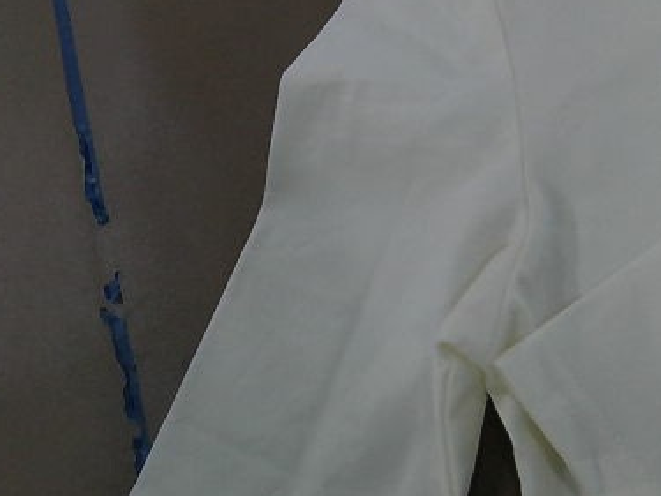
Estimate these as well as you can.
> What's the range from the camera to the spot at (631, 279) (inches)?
Approx. 10.7 in.
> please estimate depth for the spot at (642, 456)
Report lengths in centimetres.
Approx. 25.5 cm.
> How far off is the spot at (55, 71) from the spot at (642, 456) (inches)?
Approx. 13.7 in.
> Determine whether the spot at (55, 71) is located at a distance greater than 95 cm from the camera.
No.
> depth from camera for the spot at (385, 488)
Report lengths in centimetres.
Approx. 29.5 cm.
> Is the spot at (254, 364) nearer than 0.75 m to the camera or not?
Yes.
